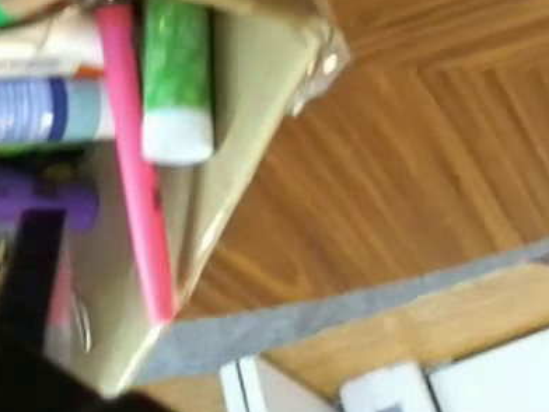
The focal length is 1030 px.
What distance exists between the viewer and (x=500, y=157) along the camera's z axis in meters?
0.453

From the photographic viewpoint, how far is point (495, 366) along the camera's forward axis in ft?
7.332

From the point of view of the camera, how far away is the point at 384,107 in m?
0.415

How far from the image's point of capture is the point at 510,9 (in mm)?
391

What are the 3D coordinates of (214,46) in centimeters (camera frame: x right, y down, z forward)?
(-1.7, -4.5, 28.8)

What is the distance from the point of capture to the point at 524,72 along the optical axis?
16.45 inches

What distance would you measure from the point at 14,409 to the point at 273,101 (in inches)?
6.35

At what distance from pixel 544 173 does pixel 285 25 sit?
247 mm

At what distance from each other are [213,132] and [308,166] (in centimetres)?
15.3

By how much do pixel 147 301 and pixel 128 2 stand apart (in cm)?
8.7

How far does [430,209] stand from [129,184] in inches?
8.15

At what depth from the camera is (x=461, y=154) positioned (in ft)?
1.463

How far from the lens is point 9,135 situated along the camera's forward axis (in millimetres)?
318

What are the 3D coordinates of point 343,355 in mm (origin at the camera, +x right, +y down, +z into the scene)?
(136, 303, 2161)

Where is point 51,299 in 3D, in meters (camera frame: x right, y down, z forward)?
(-0.028, 0.012, 0.128)

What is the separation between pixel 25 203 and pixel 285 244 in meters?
0.158

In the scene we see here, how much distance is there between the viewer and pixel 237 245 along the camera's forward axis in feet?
1.518

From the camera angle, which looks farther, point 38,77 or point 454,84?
point 454,84

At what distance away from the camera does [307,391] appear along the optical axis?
2204 millimetres
